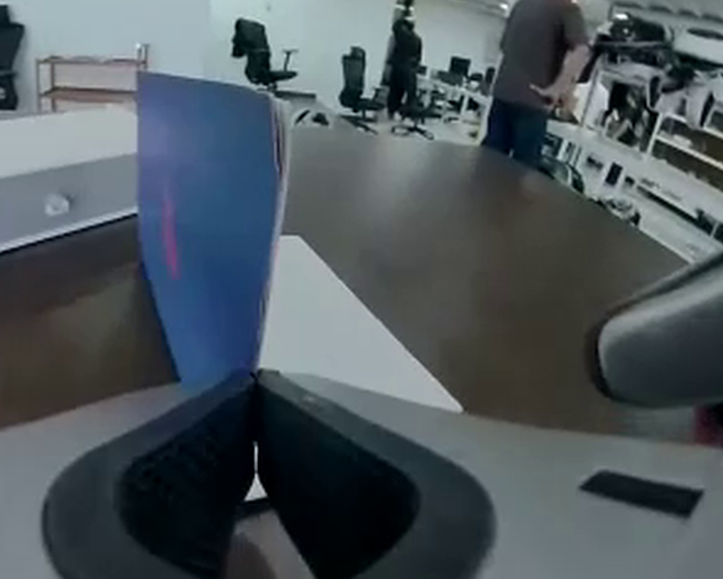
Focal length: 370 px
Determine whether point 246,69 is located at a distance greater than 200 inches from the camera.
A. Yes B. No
B
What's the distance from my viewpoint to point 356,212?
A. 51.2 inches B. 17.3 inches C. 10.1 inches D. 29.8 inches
B
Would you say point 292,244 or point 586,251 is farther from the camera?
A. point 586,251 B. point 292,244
A
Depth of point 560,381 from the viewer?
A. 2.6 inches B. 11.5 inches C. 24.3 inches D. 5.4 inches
B
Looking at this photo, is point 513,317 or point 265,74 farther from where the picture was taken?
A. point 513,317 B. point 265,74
B
